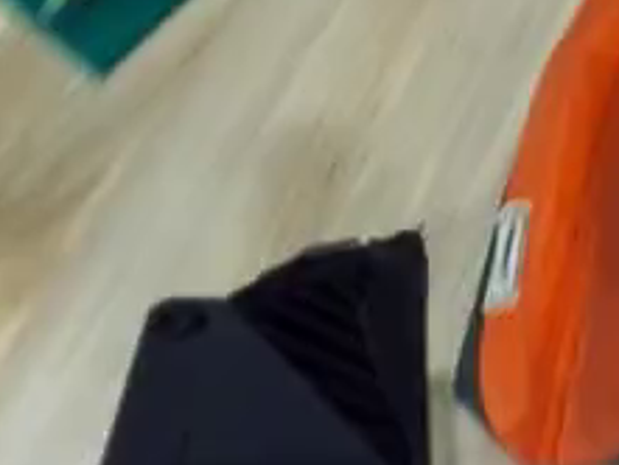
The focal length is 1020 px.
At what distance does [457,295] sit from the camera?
392 millimetres

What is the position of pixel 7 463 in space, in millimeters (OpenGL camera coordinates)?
(-113, -87, -410)

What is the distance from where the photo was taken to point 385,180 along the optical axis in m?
0.415

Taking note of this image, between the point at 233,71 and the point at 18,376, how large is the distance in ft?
0.500

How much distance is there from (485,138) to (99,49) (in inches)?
7.00

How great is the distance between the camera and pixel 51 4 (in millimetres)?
458

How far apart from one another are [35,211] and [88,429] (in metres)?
0.097

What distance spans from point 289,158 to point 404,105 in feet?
0.173

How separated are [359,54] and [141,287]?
133mm

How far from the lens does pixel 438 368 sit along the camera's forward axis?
0.383 m

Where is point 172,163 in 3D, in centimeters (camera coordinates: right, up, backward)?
(-5.7, 2.9, -43.9)

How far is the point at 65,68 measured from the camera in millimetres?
466

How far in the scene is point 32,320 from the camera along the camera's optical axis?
42.8 cm

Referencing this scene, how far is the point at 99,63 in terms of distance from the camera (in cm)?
46.2

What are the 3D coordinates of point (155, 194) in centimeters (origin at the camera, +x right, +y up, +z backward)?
(-6.3, 1.6, -43.5)

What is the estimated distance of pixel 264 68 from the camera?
44.5cm

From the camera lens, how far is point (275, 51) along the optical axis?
1.465 ft
